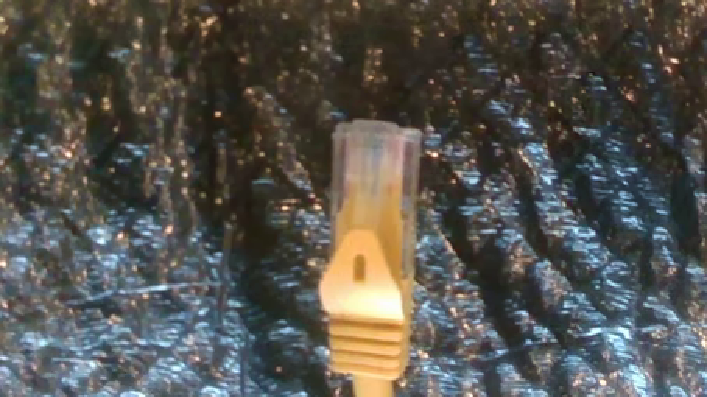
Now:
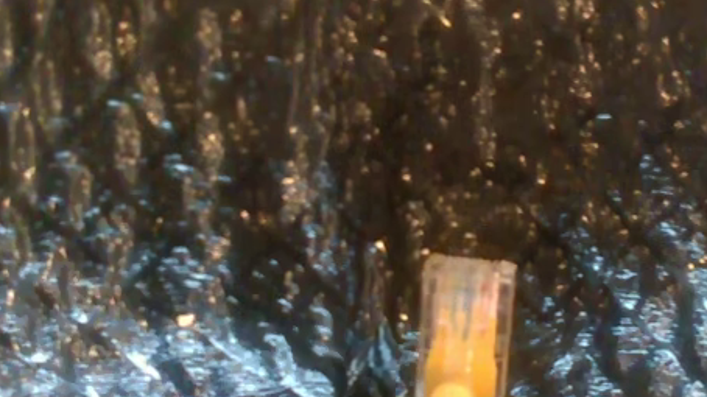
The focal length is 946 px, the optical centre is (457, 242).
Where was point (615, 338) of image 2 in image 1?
[466, 213]
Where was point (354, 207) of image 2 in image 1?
[199, 89]
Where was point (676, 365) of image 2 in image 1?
[527, 238]
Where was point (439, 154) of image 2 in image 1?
[277, 37]
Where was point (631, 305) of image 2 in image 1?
[476, 180]
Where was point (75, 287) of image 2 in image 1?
out of view
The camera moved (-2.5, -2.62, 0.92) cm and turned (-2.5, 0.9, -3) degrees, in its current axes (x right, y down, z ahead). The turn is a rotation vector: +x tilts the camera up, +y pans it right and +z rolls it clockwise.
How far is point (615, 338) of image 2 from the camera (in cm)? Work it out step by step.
Match in image 1: (466, 213)
Lens distortion: small
With the camera's turn undone = (466, 213) rotated by (2.5, -0.9, 3) degrees = (454, 172)
Parallax in y = 172 - 338 = -166 px
Pixels from centre = 172 - 242 = -70 px
Depth = (focal length * move down - pixels from centre * move ahead) / parallax = (946 * (-2.62) - (-70) * 0.92) / (-166) = (-2478.52 - (-64.4)) / (-166) = -2414.12 / (-166) = 14.5 cm
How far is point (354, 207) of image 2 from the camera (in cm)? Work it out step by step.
Match in image 1: (199, 89)
Lens distortion: small
With the camera's turn undone = (199, 89) rotated by (2.5, -0.9, 3) degrees = (190, 32)
Parallax in y = 32 - 207 = -175 px
Pixels from centre = 32 - 242 = -210 px
Depth = (focal length * move down - pixels from centre * move ahead) / parallax = (946 * (-2.62) - (-210) * 0.92) / (-175) = (-2478.52 - (-193.2)) / (-175) = -2285.32 / (-175) = 13.1 cm
